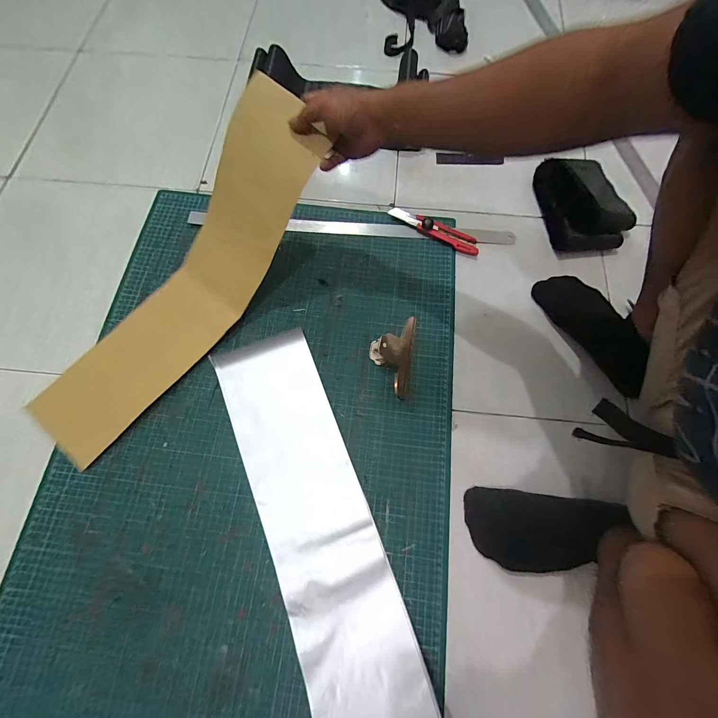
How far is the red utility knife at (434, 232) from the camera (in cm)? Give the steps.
Edges: (391, 208), (478, 252)
True size parallel to the image plane ≈ 18.8 cm
Apparent size = √((478 - 391)² + (252 - 208)²) = 97 px
Focal length ≈ 310 px
Distance = focal length × true size / apparent size = 310 × 18.8 / 97 = 60.1 cm
